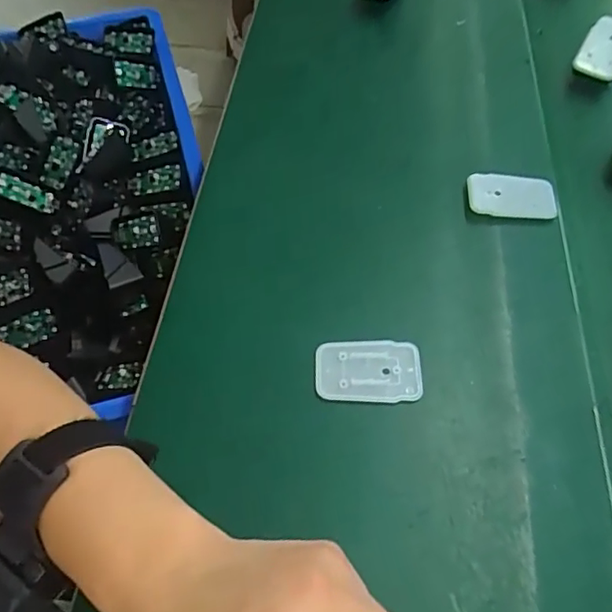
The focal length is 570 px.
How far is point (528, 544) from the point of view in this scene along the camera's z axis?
0.316 metres

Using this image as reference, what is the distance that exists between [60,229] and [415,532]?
502 millimetres

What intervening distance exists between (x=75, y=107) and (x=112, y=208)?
14.9cm

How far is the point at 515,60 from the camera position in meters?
0.534

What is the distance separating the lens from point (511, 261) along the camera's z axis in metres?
0.422

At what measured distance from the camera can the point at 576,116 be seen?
521mm

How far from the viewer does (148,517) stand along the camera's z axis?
0.774 feet

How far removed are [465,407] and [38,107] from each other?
574 millimetres

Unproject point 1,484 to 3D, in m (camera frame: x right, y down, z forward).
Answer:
(-0.139, 0.082, 0.258)

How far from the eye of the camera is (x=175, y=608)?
0.202m

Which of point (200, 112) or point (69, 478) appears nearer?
point (69, 478)

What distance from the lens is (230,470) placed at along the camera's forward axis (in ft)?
1.204

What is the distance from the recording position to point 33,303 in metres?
0.590

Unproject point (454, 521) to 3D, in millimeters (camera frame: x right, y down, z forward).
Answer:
(85, 124, 325)

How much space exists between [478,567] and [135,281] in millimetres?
449

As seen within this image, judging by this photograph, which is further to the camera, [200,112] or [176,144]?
[200,112]

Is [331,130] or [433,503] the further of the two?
[331,130]

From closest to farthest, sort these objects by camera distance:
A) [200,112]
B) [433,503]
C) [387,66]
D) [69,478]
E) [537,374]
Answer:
[69,478], [433,503], [537,374], [387,66], [200,112]

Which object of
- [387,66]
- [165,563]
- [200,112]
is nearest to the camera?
[165,563]

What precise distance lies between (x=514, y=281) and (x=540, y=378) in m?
0.077

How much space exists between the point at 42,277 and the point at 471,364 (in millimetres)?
463

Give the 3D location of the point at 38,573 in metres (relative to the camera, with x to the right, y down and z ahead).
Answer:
(-0.120, 0.120, 0.254)

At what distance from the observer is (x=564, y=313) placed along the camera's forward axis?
0.399 metres
